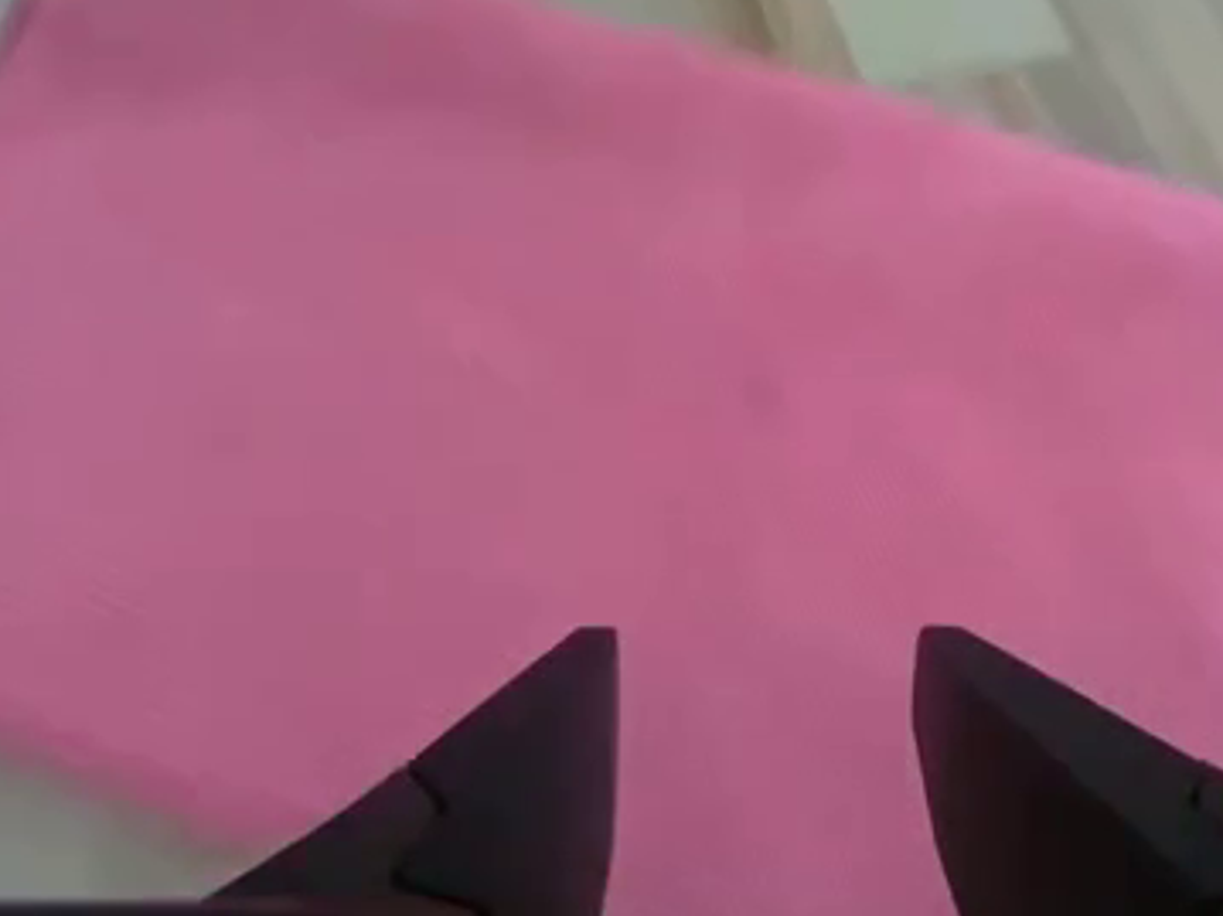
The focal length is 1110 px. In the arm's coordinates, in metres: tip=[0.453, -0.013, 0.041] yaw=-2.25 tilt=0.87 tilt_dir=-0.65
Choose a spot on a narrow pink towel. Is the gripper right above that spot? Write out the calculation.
Narrow pink towel: at (396, 325)
Going straight down, the gripper lands at: (774, 773)
Gap right in the image ~ -0.059 m
Gap up in the image ~ 0.072 m
Image right, in the arm's axes = (cos(yaw), sin(yaw)) = (cos(-2.25), sin(-2.25)) = (-0.628, -0.778)
Image up, in the arm's axes = (-sin(yaw), cos(yaw)) = (0.778, -0.628)
Move = gap right * image right + gap up * image up = -0.059 * (-0.628, -0.778) + 0.072 * (0.778, -0.628) = (0.093, 0.001) m
Target = tip + move = (0.453, -0.013) + (0.093, 0.001) = (0.546, -0.012) m
Length of the move = sqrt(0.093**2 + 0.001**2) = 0.093 m
Lined up (within 0.02 m)? 0.093 >= 0.02, so no
